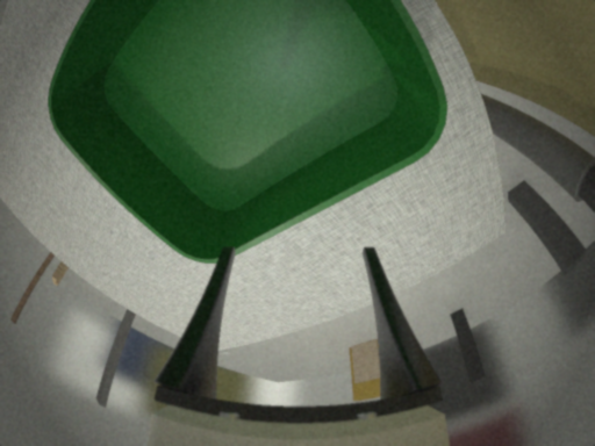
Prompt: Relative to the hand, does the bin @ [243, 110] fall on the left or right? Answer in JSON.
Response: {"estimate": "left"}

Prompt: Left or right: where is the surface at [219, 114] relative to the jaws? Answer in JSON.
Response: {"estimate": "left"}

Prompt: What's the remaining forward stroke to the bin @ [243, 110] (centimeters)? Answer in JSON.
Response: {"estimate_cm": 10.6}

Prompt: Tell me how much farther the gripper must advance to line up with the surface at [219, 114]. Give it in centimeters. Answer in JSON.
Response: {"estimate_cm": 10.7}

